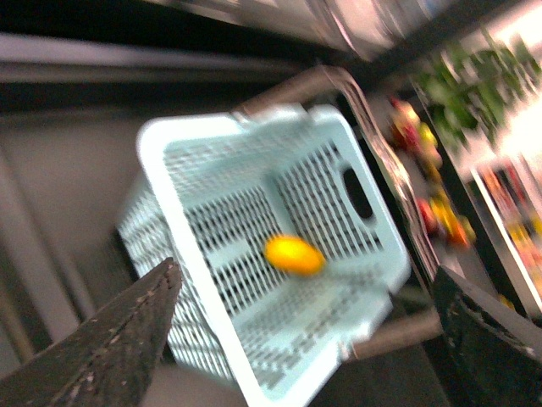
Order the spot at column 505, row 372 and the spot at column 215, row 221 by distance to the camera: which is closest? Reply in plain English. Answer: Looking at the spot at column 505, row 372 and the spot at column 215, row 221, what sits nearer the lens is the spot at column 505, row 372.
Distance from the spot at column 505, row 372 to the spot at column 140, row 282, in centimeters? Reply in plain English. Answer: Measured in 3D, the distance from the spot at column 140, row 282 to the spot at column 505, row 372 is 8.6 cm.
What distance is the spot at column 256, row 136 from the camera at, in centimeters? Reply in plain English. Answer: The camera depth at the spot at column 256, row 136 is 41.4 cm.
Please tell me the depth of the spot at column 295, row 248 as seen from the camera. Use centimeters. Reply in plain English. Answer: The distance from the camera to the spot at column 295, row 248 comes out to 58.1 cm.
